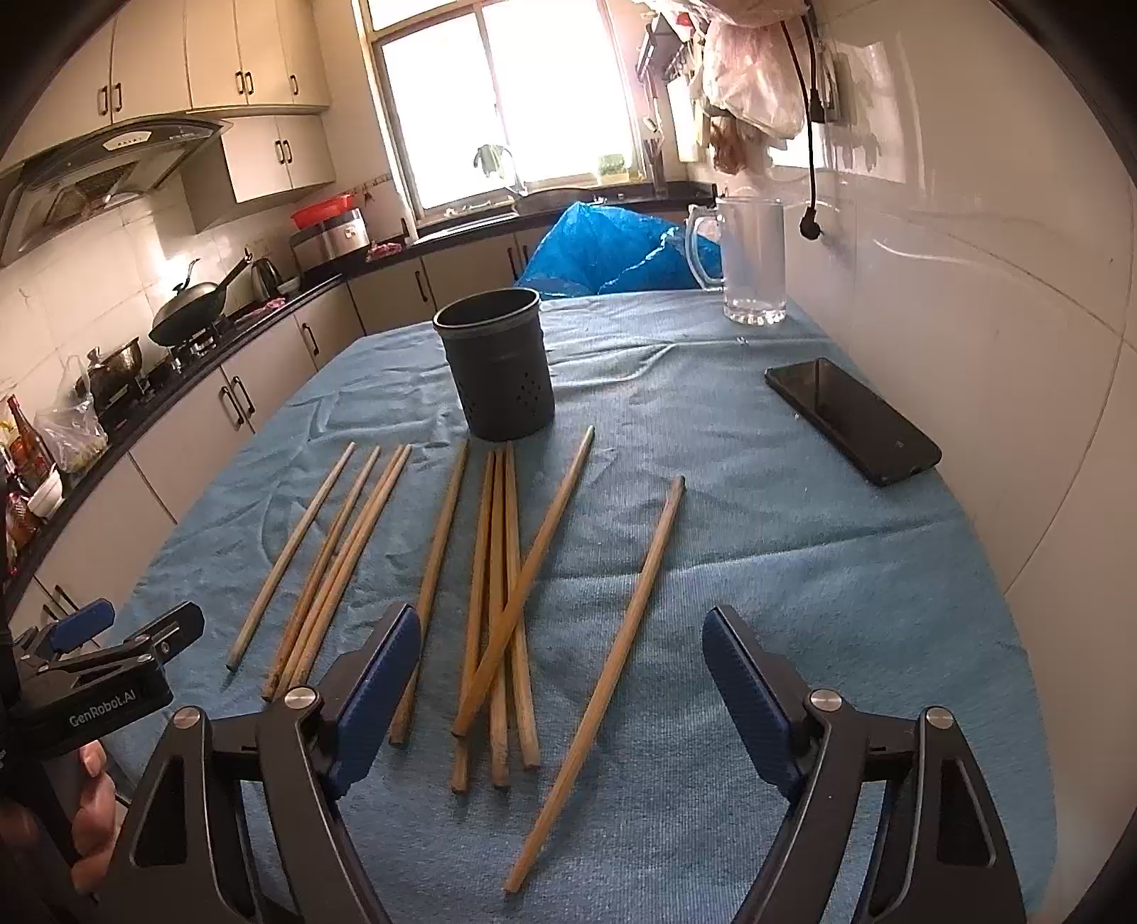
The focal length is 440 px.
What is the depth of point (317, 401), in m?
0.500
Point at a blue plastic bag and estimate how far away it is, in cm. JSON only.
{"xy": [602, 248], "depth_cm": 78.1}
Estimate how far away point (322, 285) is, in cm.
132.6
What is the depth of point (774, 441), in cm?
28.6
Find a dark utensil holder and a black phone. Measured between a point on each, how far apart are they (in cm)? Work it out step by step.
Dark utensil holder: pixel (491, 335), depth ≈ 27.9 cm
Black phone: pixel (854, 418), depth ≈ 27.4 cm
Gap across the image ≈ 27.5 cm
Depth gap = 27.9 - 27.4 = 0.5 cm
Total distance = √(gap across the image² + depth gap²) = √(27.5² + 0.5²) = 27.5 cm
